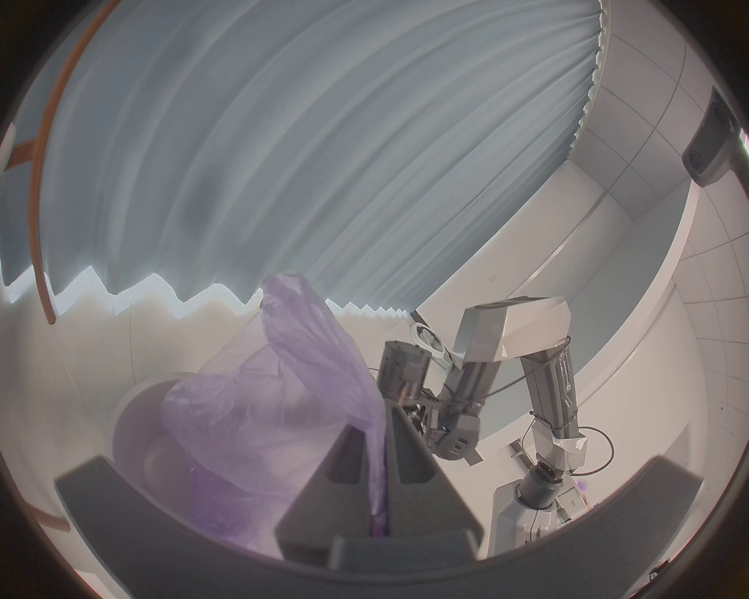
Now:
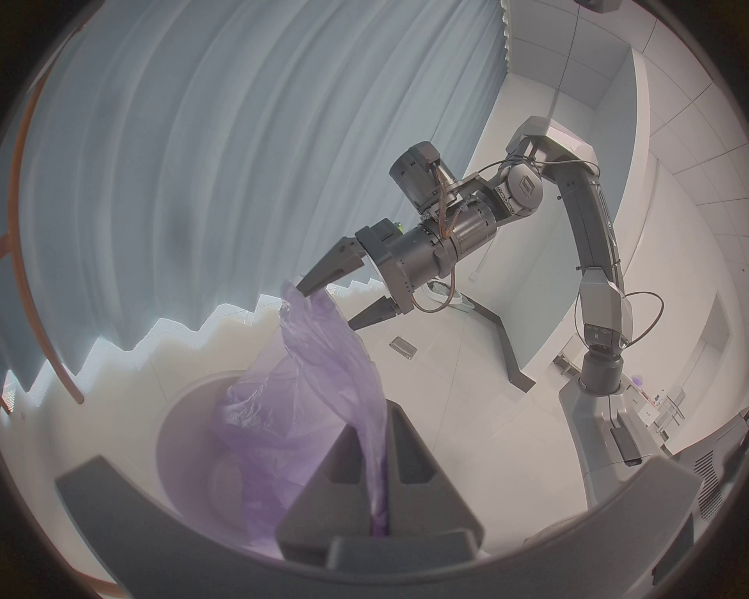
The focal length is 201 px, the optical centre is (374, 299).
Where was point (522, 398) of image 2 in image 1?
[466, 469]
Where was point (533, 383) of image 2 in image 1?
[480, 459]
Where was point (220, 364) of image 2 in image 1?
[195, 343]
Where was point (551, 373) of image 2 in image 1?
[502, 454]
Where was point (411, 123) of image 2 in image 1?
[462, 180]
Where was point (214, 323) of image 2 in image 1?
[203, 298]
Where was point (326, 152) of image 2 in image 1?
[373, 181]
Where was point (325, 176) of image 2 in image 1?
[363, 204]
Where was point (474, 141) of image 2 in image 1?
[512, 213]
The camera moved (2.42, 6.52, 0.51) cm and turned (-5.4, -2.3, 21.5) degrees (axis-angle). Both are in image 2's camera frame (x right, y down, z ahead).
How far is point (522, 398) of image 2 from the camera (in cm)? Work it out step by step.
In image 1: (466, 469)
Lens distortion: too large to triangulate
Depth ≈ 88.5 cm
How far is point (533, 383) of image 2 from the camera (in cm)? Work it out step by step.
In image 1: (480, 459)
Lens distortion: too large to triangulate
Depth ≈ 92.9 cm
